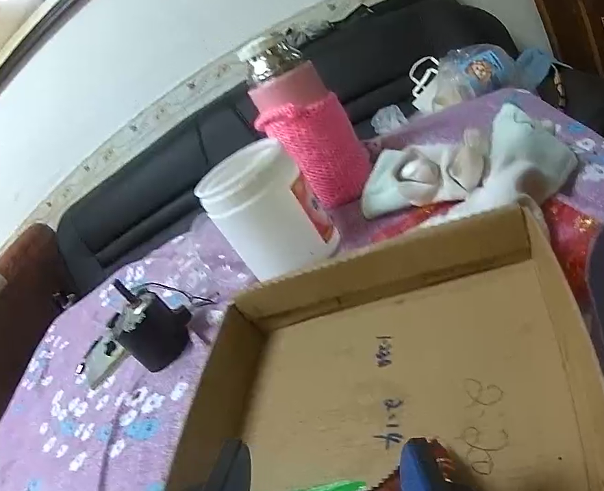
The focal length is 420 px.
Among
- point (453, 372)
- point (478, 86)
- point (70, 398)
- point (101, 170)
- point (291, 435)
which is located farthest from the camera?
point (101, 170)

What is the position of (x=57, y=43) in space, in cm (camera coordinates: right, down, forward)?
(-99.5, -89.8, 139.7)

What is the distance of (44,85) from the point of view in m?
1.48

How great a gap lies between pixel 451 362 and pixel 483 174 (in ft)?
0.48

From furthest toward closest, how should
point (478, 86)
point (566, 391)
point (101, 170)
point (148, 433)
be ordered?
point (101, 170) → point (478, 86) → point (148, 433) → point (566, 391)

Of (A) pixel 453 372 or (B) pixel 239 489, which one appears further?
(A) pixel 453 372

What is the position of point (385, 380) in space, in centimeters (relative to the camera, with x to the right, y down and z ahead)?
(4.5, 7.1, 21.3)

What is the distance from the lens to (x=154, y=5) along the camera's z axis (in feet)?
4.45

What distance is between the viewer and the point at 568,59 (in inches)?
43.95

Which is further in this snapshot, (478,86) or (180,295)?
(478,86)

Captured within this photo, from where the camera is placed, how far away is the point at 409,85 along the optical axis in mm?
1251

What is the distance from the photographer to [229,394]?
0.26 metres

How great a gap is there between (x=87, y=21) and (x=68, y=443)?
163.1cm

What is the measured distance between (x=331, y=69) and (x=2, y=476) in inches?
52.39

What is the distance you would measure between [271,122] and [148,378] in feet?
0.89

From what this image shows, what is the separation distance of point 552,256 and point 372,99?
4.010 ft

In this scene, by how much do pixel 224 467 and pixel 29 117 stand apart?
1994 mm

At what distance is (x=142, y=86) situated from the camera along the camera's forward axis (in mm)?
1519

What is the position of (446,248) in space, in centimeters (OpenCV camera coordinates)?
(8.2, 0.0, 23.4)

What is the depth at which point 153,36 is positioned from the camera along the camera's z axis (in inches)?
55.99

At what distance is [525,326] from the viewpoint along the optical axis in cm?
19.2

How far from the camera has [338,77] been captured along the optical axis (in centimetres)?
129.0

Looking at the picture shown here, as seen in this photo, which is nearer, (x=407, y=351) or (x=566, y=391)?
(x=566, y=391)
